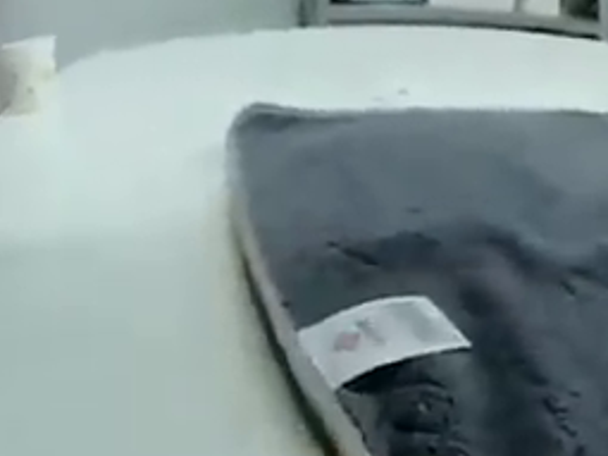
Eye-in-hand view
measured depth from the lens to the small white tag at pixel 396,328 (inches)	7
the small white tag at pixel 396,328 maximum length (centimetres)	5
